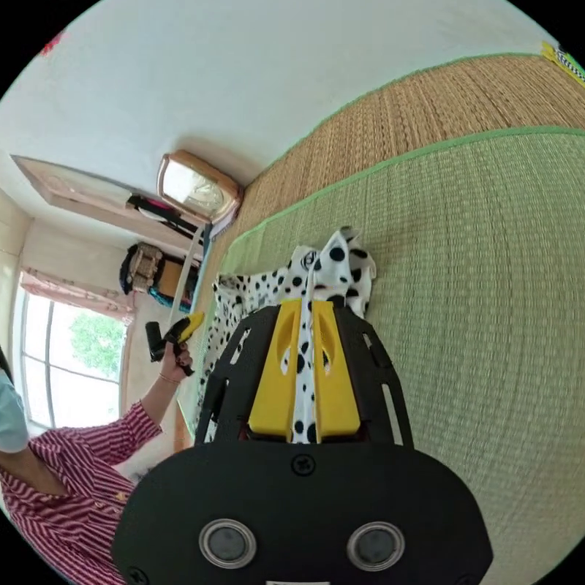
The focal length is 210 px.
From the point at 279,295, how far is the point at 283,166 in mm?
412

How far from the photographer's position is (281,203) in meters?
0.462

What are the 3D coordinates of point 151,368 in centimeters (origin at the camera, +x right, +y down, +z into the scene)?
(-212.1, 107.6, 252.8)

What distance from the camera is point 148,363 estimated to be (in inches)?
97.96

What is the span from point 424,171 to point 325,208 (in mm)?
169

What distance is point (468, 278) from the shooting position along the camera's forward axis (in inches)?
5.65

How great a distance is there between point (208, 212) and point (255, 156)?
1.410ft

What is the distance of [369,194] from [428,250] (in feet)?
0.419

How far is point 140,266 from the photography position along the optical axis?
185.4 cm

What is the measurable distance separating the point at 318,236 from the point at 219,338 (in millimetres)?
348

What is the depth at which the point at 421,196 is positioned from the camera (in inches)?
7.82

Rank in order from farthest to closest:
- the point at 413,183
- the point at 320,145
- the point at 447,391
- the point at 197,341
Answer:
the point at 197,341 > the point at 320,145 > the point at 413,183 > the point at 447,391

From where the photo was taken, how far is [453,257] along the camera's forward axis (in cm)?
15.9

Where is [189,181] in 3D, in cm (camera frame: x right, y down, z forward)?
(-43.3, -46.5, 73.9)

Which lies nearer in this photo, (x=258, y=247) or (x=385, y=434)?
(x=385, y=434)

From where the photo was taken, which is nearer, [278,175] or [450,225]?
[450,225]

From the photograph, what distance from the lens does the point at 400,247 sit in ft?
0.680

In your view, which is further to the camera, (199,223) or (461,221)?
(199,223)

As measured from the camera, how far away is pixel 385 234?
0.227m

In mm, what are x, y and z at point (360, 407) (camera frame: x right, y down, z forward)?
(23, 39, 61)

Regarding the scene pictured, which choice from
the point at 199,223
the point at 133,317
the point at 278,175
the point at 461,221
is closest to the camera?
the point at 461,221

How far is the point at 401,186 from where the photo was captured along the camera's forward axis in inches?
8.79

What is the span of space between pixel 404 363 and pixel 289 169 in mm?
521
